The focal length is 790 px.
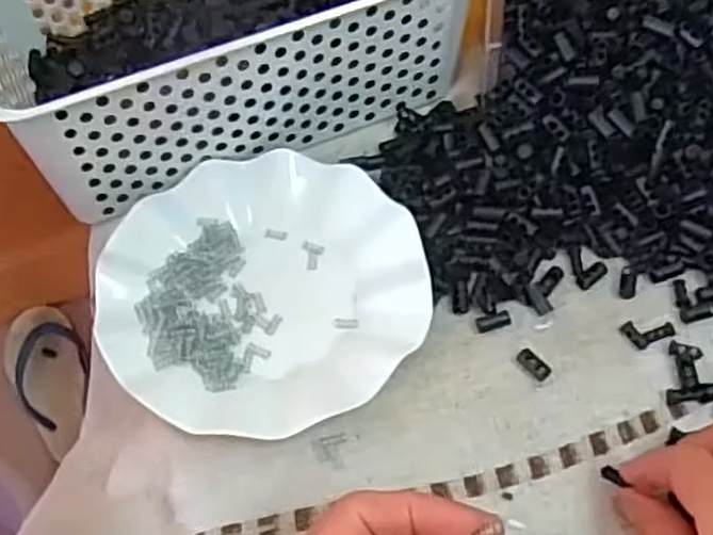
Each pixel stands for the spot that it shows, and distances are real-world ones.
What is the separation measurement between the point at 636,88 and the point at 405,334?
0.649 feet

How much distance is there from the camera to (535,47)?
0.464 metres

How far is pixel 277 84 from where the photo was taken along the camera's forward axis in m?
0.459

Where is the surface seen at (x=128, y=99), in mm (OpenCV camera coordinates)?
(-124, -91, 422)

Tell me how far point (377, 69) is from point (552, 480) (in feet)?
0.854

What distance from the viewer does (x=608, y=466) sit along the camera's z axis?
1.274 feet

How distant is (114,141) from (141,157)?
0.075ft

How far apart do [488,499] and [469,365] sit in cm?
7.3

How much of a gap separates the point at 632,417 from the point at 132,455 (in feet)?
0.911

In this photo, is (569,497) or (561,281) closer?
(569,497)

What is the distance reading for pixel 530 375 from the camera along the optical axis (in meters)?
0.426

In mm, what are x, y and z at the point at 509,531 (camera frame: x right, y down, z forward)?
(73, 127, 382)

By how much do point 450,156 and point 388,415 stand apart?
162 millimetres

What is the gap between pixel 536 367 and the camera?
1.395 feet

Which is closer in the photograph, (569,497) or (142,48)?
(569,497)

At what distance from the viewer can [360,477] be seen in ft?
1.305

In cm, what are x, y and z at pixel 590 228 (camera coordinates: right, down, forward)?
(13.6, -2.3, 46.4)

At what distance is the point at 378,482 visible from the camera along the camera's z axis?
399 mm

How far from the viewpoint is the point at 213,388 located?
41.6 cm

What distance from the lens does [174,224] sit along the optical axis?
476 mm

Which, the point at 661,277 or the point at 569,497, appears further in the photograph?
the point at 661,277
